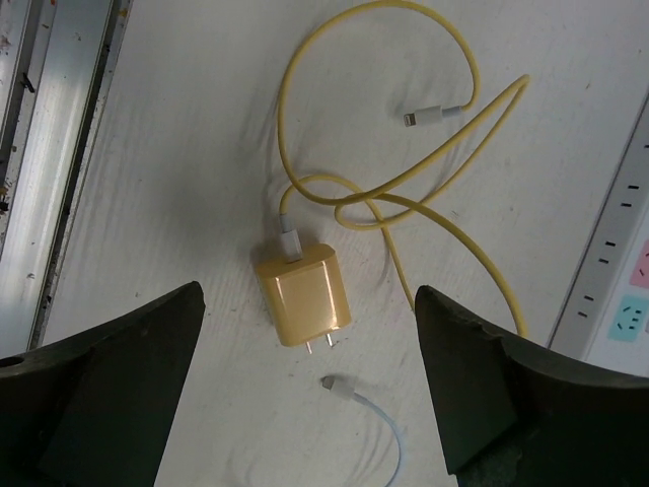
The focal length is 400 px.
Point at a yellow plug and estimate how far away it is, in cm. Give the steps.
Position in the image: (305, 294)
Opposite edges: (294, 260), (321, 336)
Size in pixels = √((321 - 294)² + (336 - 260)²) = 81 px
Actual size ≈ 4.4 cm
Depth = focal length × actual size / size in pixels = 400 × 4.4 / 81 = 21.7 cm
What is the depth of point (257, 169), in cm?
20.9
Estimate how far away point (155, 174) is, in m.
0.194
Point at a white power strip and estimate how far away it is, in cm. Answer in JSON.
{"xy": [602, 325], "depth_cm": 28.1}
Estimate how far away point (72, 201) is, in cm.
18.8
